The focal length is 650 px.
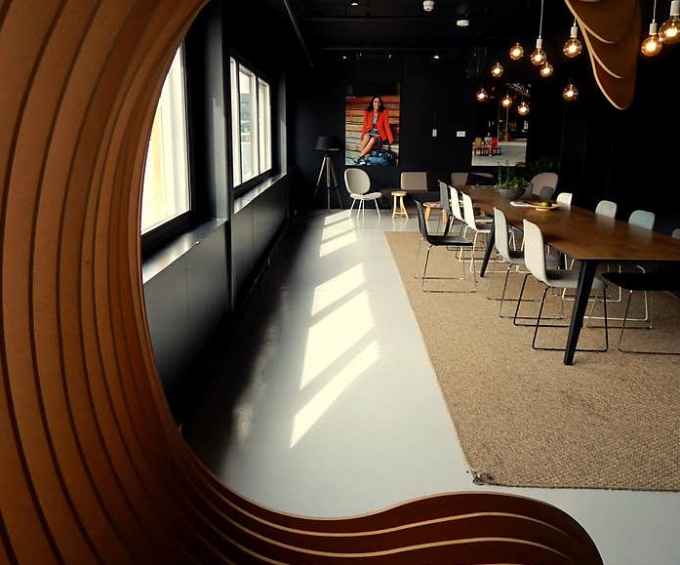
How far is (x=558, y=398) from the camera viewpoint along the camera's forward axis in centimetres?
420

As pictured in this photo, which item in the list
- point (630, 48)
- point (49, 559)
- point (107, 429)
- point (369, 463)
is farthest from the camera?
point (630, 48)

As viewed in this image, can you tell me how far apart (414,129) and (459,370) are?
10.4 m

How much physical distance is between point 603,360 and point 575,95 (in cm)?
617

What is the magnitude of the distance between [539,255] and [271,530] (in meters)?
3.91

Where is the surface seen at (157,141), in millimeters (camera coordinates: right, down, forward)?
(-1324, -1025, 4684)

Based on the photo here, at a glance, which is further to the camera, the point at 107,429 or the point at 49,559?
the point at 107,429

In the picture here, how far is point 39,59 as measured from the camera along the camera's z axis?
94cm

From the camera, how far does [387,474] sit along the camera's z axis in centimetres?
324

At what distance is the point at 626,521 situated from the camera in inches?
114

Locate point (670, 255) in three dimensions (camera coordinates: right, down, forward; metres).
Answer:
(2.37, -0.20, 4.74)

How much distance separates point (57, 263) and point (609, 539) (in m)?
2.55

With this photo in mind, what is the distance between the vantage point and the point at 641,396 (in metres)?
4.25

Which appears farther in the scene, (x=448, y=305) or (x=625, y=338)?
(x=448, y=305)

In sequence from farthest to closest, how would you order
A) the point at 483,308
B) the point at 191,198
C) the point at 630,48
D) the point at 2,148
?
the point at 483,308 > the point at 191,198 > the point at 630,48 > the point at 2,148

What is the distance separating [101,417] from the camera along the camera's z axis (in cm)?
142

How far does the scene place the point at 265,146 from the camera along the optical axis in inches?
453

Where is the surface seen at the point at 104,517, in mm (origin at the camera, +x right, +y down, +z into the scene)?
(-491, 490, 1340)

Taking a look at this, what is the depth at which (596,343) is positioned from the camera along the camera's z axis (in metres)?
5.31

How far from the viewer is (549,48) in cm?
1069

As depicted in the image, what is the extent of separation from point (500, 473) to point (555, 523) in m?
1.50

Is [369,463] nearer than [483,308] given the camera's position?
Yes

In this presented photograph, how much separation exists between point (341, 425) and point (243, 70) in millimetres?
6172
